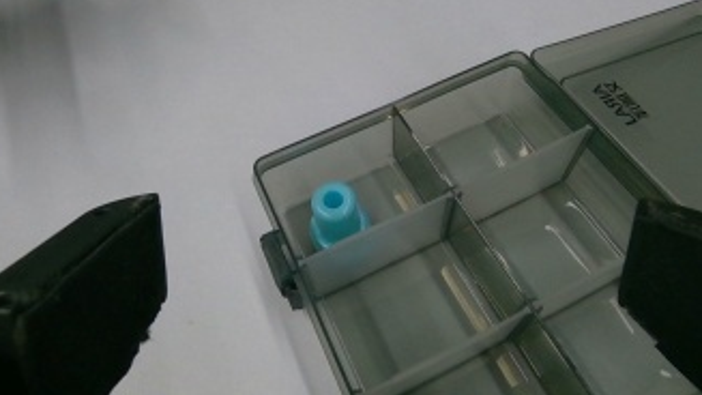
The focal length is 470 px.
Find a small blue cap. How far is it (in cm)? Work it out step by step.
Position in the image: (338, 213)
Edges: (309, 224), (357, 200)
Size in the image = sqrt((357 - 309)**2 + (224 - 200)**2) = 54 px
Real size ~ 2.1 cm
Distance = focal length * real size / size in the image = 470 * 2.1 / 54 = 18.3 cm
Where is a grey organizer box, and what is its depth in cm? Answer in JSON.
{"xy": [479, 335], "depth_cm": 15.5}
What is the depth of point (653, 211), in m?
0.078
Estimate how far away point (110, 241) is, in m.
0.071
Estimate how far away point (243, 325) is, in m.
0.198
